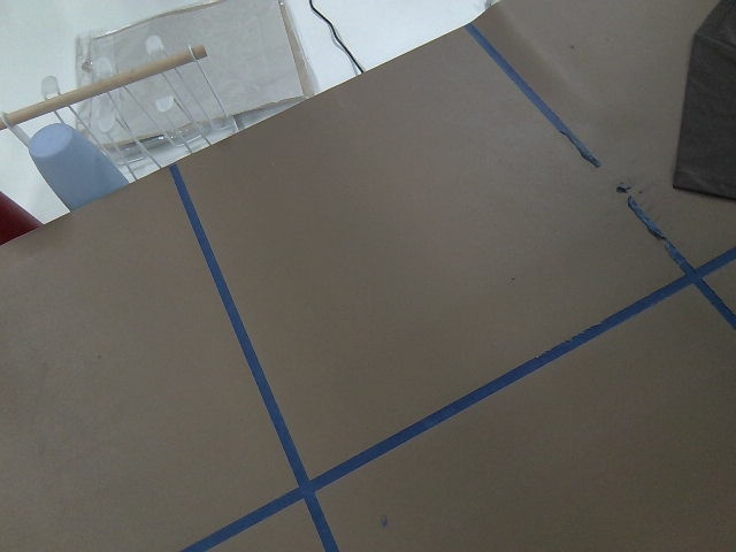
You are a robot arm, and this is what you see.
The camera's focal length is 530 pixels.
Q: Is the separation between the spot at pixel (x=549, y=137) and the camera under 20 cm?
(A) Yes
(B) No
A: B
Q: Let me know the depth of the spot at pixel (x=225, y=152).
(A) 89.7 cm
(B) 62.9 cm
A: B
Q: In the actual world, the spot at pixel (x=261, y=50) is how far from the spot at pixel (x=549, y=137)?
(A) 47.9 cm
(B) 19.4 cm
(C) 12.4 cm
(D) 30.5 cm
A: A
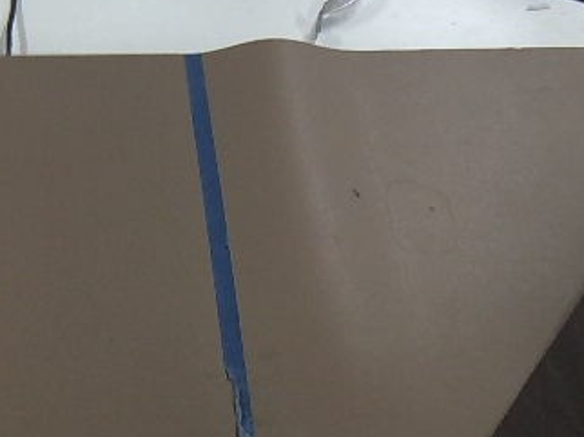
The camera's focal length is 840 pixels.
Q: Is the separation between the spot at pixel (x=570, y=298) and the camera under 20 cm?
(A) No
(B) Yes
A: A
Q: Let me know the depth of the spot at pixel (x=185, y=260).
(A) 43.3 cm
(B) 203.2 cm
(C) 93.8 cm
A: A
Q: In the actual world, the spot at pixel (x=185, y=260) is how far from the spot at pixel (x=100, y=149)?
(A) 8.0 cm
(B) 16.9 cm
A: A
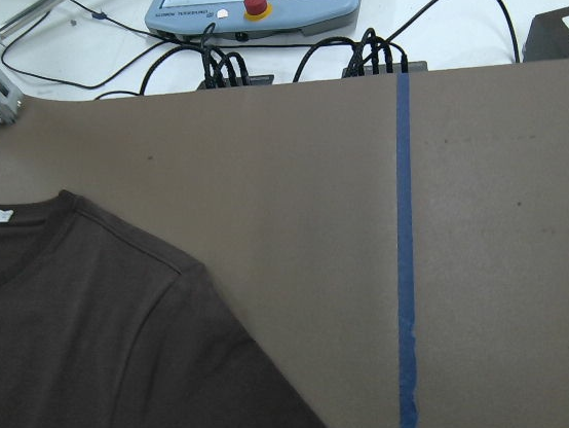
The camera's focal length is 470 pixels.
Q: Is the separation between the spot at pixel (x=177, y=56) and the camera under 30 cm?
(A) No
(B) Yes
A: A
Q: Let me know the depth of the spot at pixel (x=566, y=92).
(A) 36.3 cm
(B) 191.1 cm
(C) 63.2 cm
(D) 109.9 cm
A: A
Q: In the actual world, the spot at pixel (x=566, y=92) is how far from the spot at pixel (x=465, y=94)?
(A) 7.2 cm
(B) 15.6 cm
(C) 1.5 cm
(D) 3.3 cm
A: A
